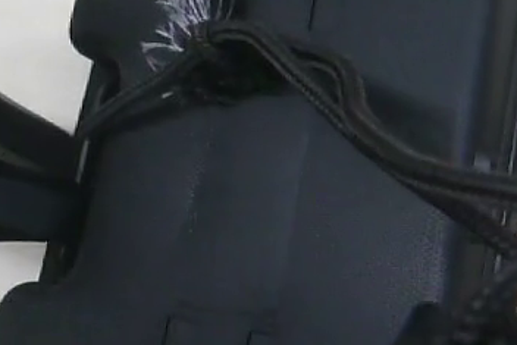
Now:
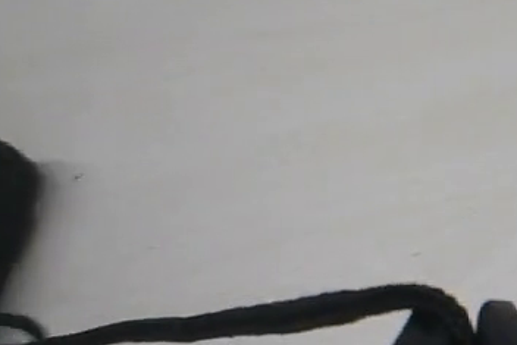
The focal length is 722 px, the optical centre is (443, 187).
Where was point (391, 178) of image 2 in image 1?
out of view
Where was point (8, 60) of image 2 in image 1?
out of view
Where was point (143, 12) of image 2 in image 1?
out of view
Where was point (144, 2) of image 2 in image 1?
out of view
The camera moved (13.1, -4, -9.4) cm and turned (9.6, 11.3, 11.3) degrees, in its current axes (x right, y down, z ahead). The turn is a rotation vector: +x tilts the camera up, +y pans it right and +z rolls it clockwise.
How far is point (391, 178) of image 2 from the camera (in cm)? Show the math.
Match in image 1: out of view, so can't triangulate
Depth ≈ 37.4 cm
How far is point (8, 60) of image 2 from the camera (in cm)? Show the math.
Match in image 1: out of view, so can't triangulate
Depth ≈ 49.8 cm
